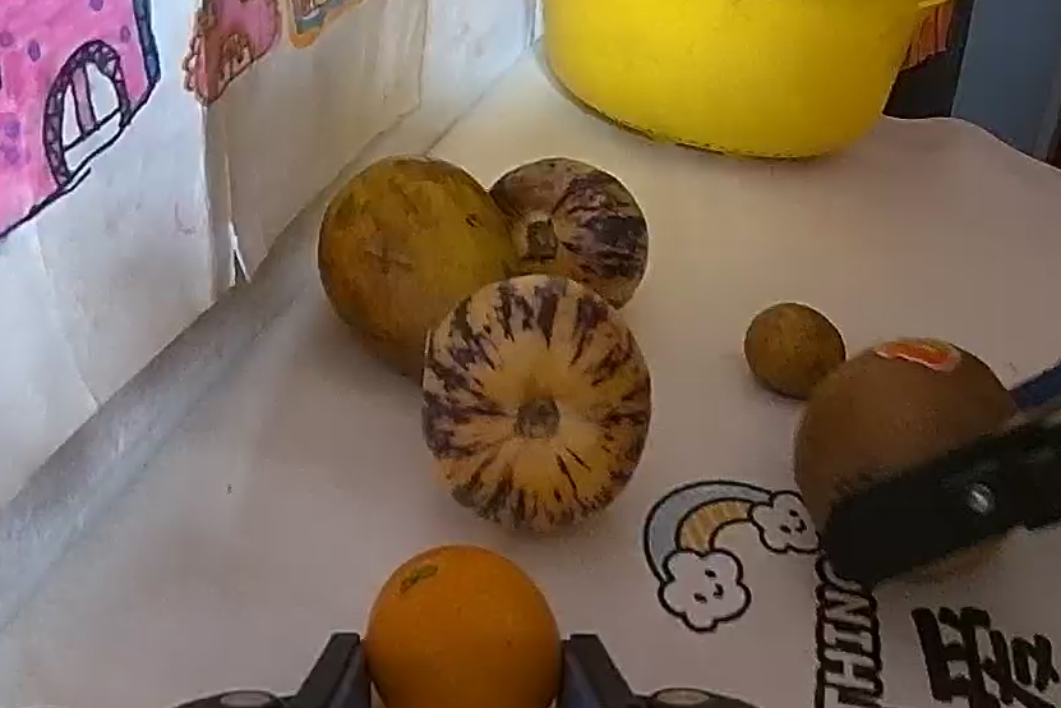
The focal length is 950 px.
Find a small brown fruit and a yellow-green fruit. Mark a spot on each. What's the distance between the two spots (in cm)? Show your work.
Small brown fruit: pixel (789, 343), depth: about 25.1 cm
Yellow-green fruit: pixel (414, 233), depth: about 23.1 cm
Offset in the image plane: about 10.5 cm
Depth offset = 25.1 - 23.1 = 2.0 cm
Distance = sqrt(offset in the image plane^2 + depth offset^2) = sqrt(10.5^2 + 2.0^2) = 10.7 cm
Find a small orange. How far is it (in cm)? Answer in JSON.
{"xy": [464, 637], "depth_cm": 14.1}
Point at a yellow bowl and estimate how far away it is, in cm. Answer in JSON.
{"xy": [741, 59], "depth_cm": 35.2}
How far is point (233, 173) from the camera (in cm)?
20.9
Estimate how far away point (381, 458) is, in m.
0.222
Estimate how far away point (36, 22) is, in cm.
13.6
